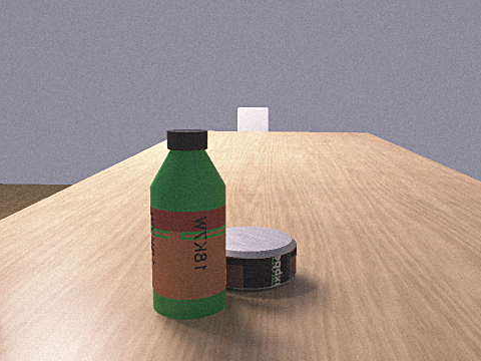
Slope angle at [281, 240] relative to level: 0 deg
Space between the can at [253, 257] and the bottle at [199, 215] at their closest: 0.5 cm
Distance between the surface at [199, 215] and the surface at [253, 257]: 7.4 cm
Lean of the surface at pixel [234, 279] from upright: 0 deg
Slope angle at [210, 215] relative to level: 90 deg
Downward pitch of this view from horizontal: 10 deg
